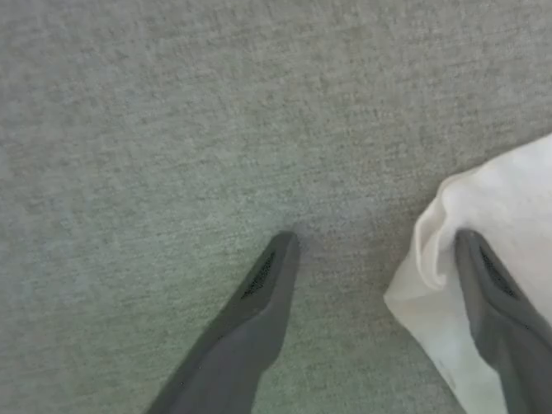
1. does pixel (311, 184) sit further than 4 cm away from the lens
Yep
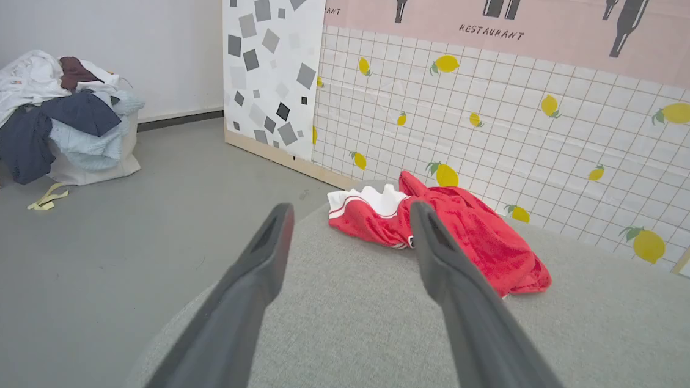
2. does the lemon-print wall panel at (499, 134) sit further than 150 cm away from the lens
Nope
